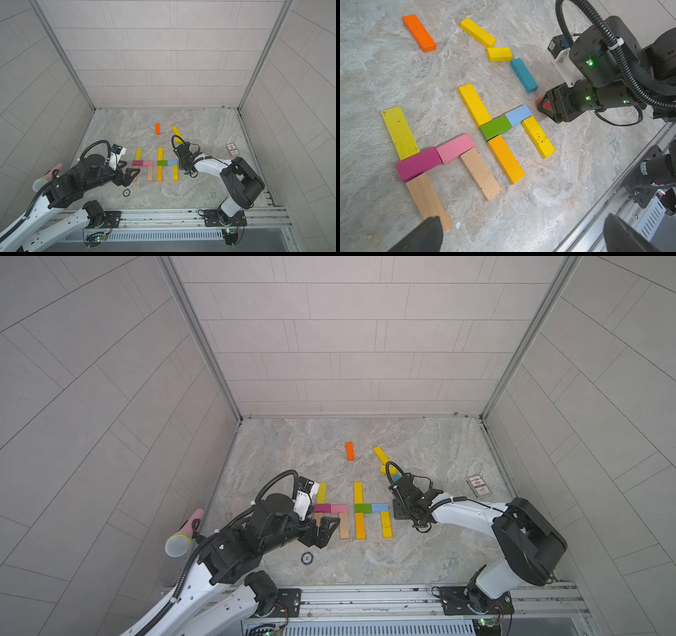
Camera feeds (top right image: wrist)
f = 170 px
Q1. Would the olive block near [400, 132] remain out ahead of the end effector after it moves 9.3 cm forward?
A: No B: Yes
A1. B: Yes

Q2. The plain wood block near [428, 200] - right of the hand or not?
A: Yes B: No
A2. B: No

Q3. how far ahead along the gripper direction is the plain wood block near [428, 200]
A: 12.4 cm B: 7.6 cm
A3. A: 12.4 cm

